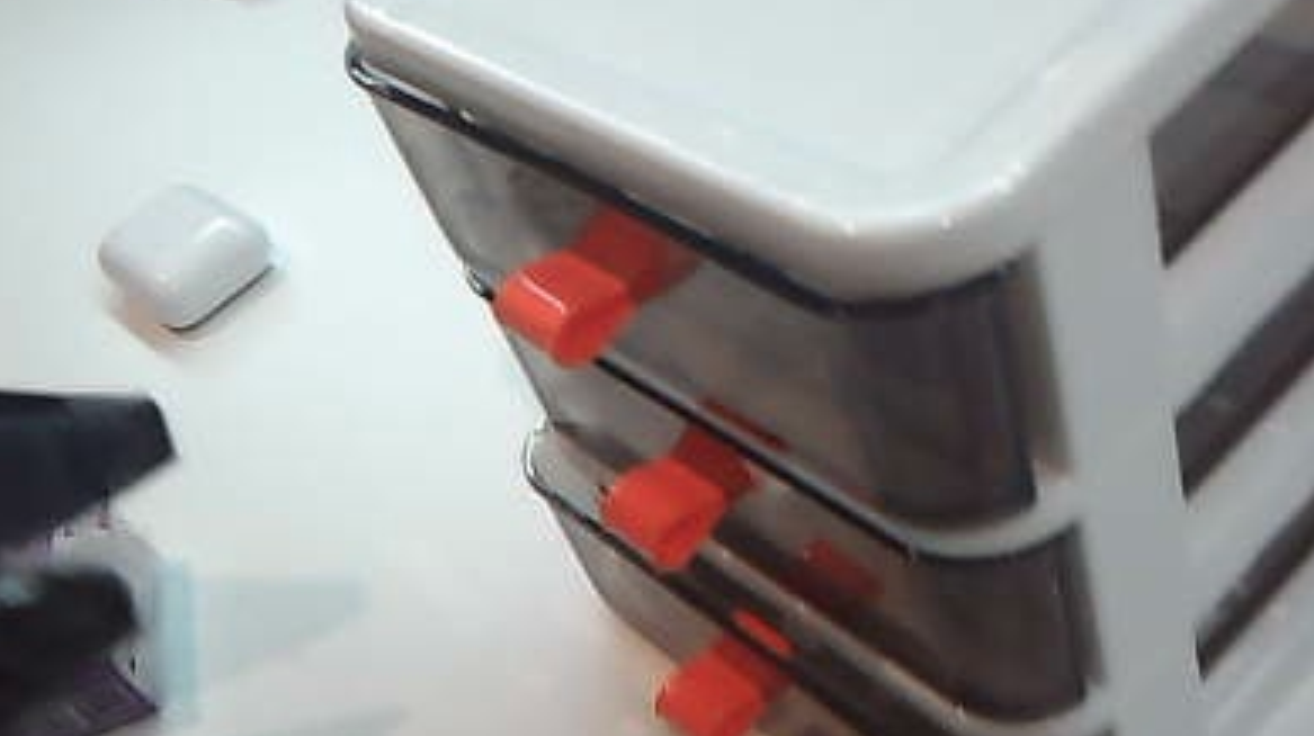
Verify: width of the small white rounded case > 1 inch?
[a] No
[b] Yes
b
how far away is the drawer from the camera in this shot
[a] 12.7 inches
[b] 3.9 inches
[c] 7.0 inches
c
